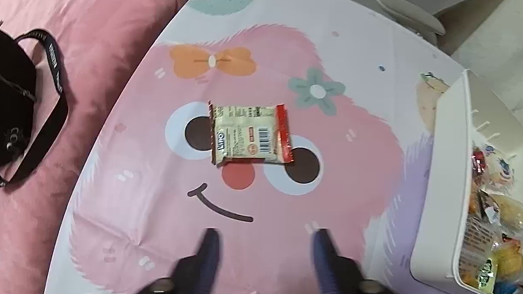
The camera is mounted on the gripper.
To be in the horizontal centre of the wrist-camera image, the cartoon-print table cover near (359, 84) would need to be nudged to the left.
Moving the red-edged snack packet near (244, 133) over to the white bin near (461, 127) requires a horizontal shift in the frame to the right.
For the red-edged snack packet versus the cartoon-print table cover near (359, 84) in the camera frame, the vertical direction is down.
